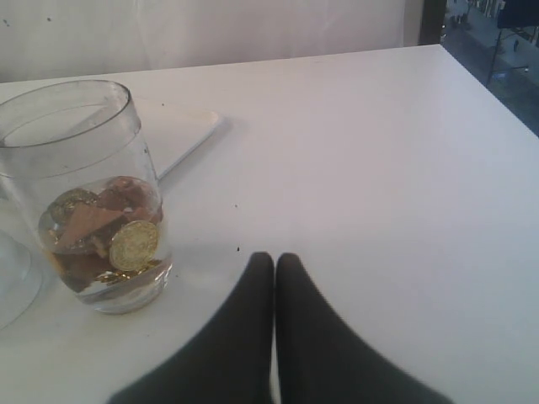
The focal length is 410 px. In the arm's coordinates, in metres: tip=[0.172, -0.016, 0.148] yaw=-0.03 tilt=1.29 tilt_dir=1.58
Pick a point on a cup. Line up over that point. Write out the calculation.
Cup: pixel (77, 172)
Where the gripper would land: below the picture
Error right in the picture: about -0.104 m
Error up in the picture: about 0.106 m
Picture right, in the arm's axes = (cos(yaw), sin(yaw)) = (cos(-0.03), sin(-0.03)) = (1.000, -0.030)
Picture up, in the arm's axes = (-sin(yaw), cos(yaw)) = (0.030, 1.000)
Move = error right * picture right + error up * picture up = -0.104 * (1.000, -0.030) + 0.106 * (0.030, 1.000) = (-0.101, 0.109) m
Target = tip + move = (0.172, -0.016) + (-0.101, 0.109) = (0.071, 0.093) m
Length of the move = sqrt((-0.101)^2 + 0.109^2) = 0.149 m
Lined up before moving (within 0.02 m)? 0.149 >= 0.02, so no
